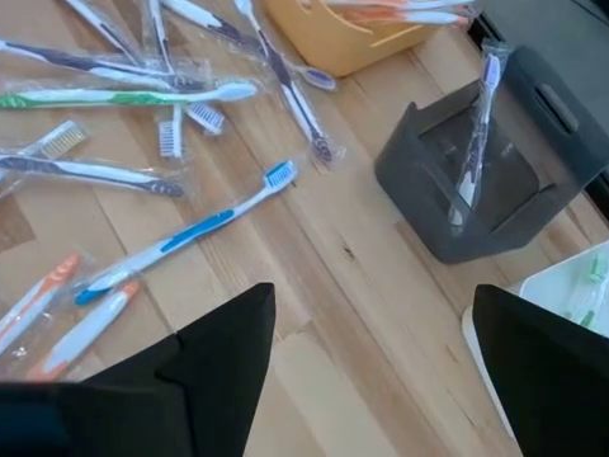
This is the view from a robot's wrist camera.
The lateral shift required before the jaws line up with the green-bristled brush at pixel x=232, y=90 is 0.10 metres left.
The vertical component of the green-bristled brush at pixel x=232, y=90's offset from the gripper axis, in the wrist image, is 0.04 metres up.
The along-axis distance from the fingertips to the green-bristled brush at pixel x=232, y=90 works out to 0.26 metres.
